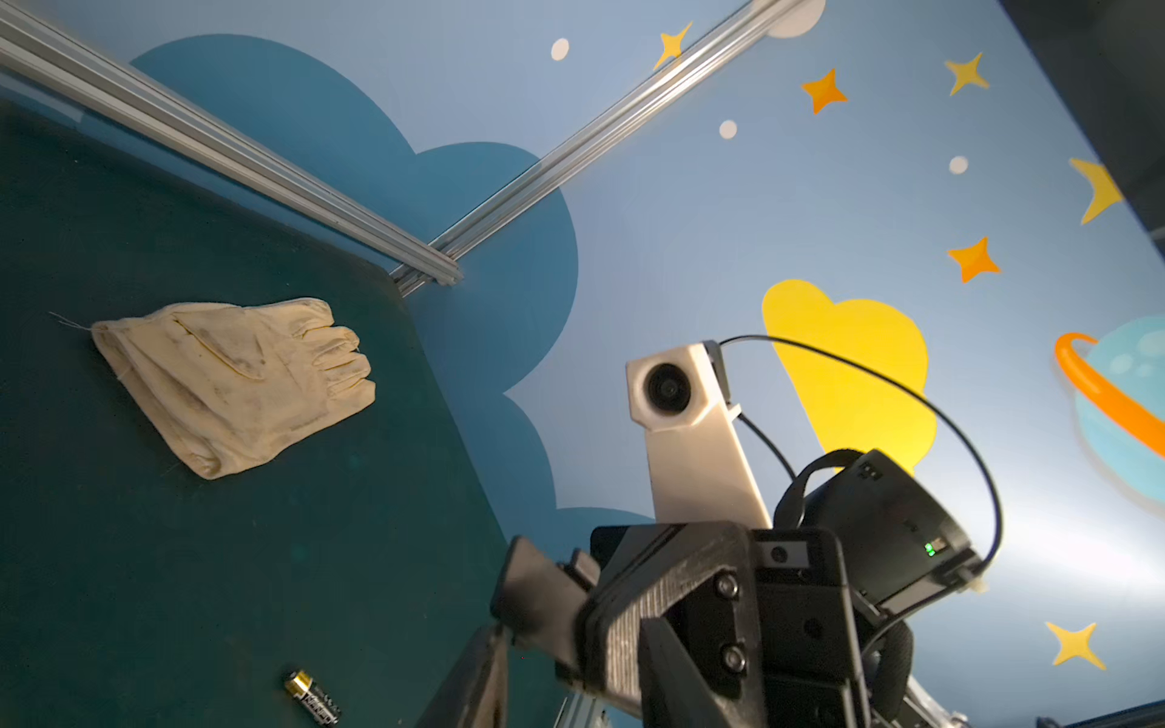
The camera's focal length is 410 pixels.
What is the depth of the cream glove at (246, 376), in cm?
37.4
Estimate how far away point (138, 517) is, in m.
0.261
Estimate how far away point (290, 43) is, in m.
0.340
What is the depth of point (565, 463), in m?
0.648
